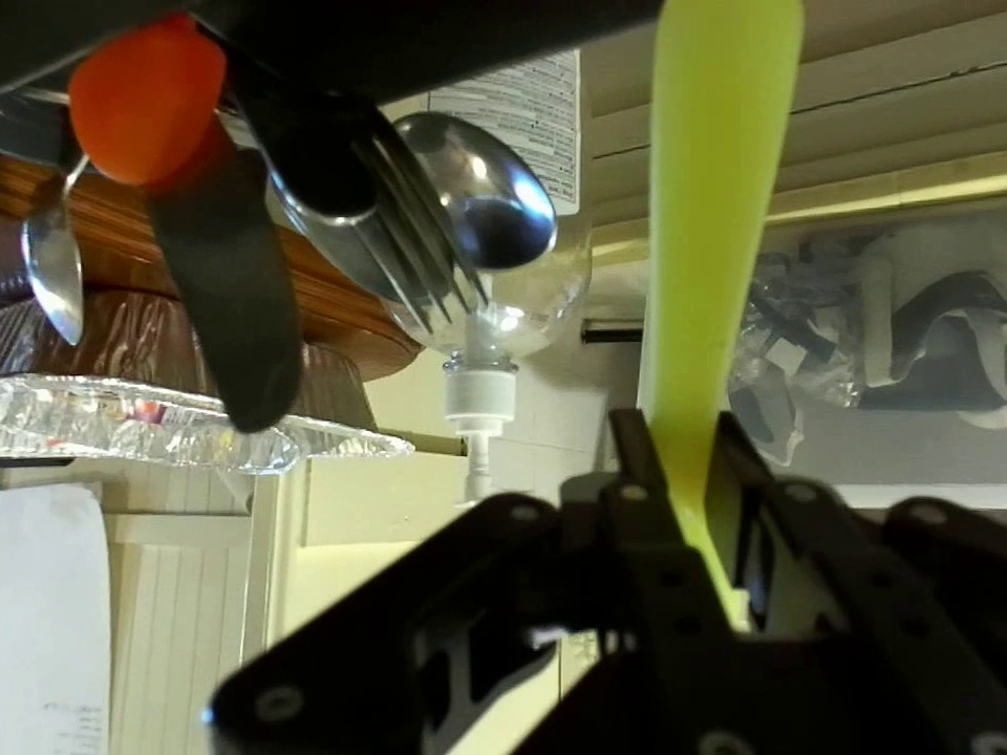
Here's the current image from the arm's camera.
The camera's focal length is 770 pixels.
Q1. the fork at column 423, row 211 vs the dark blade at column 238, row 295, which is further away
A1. The fork

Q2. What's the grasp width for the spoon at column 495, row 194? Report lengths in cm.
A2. 2.6 cm

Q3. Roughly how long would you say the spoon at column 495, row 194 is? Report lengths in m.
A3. 0.046 m

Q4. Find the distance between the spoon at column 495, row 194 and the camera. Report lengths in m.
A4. 0.209 m

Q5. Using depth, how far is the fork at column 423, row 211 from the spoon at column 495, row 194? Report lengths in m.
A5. 0.021 m

